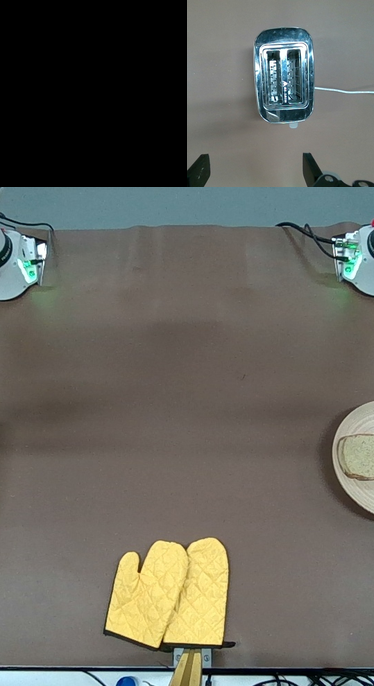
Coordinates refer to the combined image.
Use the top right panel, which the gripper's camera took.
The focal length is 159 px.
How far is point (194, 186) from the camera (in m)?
0.119
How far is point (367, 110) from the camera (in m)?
0.599
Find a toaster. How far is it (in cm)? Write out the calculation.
Location: (284, 75)
Endpoints: (282, 27), (286, 123)
Span in the image = √((286 - 282)² + (123 - 27)²) = 96 px
Actual span ≈ 24.3 cm
Depth = focal length × actual span / span in the image = 159 × 24.3 / 96 = 40.2 cm
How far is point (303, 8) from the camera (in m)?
0.545
